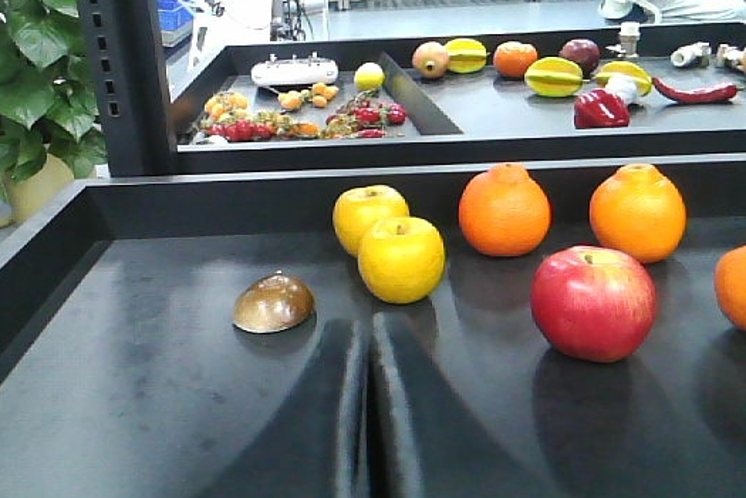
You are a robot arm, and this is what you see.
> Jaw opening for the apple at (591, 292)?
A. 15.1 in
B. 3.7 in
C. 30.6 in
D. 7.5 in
B.
